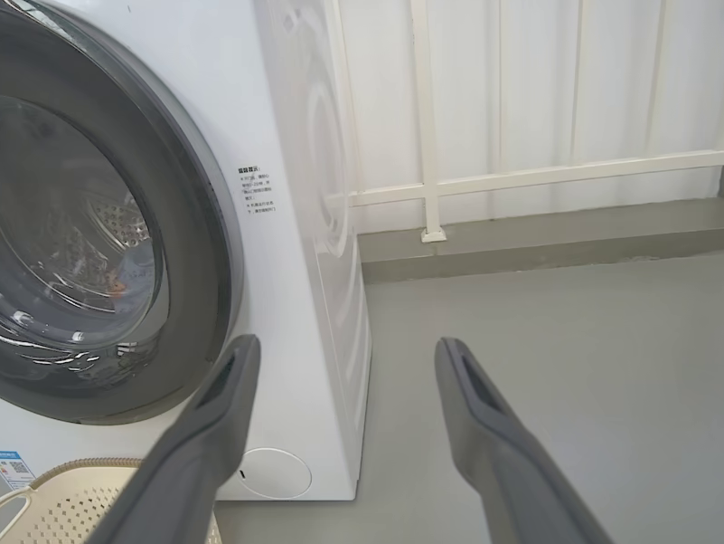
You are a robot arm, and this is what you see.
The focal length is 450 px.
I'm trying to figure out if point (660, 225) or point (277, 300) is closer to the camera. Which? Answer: Closer: point (277, 300)
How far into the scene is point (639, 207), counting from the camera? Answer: Estimated at 1.306 m.
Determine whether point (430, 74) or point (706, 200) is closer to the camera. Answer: The nearer one is point (430, 74).
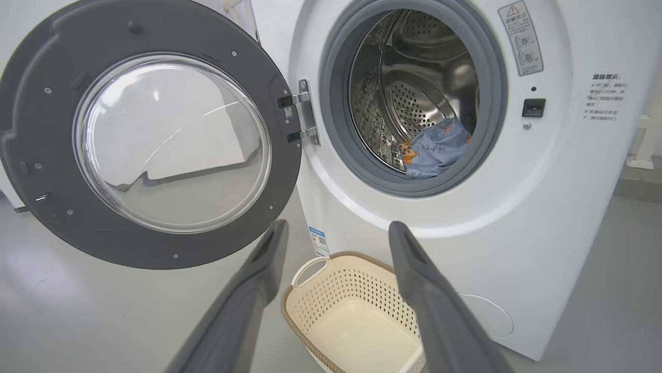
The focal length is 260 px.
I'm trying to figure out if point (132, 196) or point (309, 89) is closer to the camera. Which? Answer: Closer: point (132, 196)
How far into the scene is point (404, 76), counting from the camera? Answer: Estimated at 0.689 m.
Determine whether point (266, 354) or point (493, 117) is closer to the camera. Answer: The nearer one is point (493, 117).
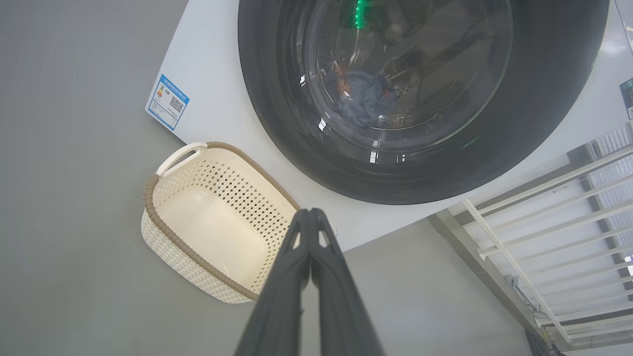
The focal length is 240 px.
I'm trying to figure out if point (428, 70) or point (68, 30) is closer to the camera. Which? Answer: Closer: point (428, 70)
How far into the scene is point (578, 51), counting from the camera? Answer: Estimated at 0.265 m.
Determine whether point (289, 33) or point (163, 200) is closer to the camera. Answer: The nearer one is point (289, 33).
